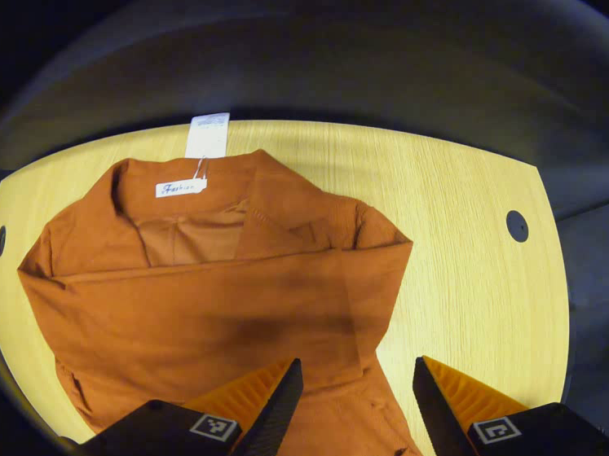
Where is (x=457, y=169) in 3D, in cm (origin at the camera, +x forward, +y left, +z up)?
(32.4, -21.5, 10.5)

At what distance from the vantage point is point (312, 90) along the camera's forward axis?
0.871ft

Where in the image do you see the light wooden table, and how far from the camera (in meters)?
(465,287), 0.260 meters

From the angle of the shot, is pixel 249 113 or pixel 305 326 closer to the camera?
pixel 305 326

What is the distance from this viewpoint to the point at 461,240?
0.285 metres

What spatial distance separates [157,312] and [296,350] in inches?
5.70

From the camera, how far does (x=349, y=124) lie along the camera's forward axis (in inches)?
12.92

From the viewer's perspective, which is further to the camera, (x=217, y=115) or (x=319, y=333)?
(x=217, y=115)

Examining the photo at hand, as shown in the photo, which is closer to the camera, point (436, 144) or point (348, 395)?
point (348, 395)

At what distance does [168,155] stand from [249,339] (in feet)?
0.877

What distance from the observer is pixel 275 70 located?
0.239 meters

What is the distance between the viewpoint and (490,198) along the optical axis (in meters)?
0.317

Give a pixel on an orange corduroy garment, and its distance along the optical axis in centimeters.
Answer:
(213, 301), 22.7 centimeters

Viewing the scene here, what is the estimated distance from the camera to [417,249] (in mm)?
272

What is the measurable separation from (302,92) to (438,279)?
296mm

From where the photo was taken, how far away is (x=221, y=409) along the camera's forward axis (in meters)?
0.080

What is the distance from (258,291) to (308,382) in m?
0.108

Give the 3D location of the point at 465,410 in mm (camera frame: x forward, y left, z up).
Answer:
(61, -57, -79)

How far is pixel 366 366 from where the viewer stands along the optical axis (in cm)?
20.7
